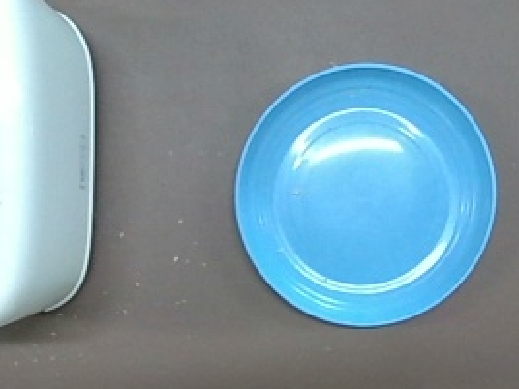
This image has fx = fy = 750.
Operator: Give me the depth of the blue plate seen at column 366, row 194.
Options: 58.8cm | 27.2cm
Robot: 58.8cm
Operator: Wider than 13cm? I mean the blue plate seen at column 366, row 194.
Options: Yes | No
Robot: Yes
Operator: please estimate depth for the white toaster seen at column 20, row 146
Options: 85.2cm | 43.1cm | 119.8cm | 60.6cm
Robot: 43.1cm
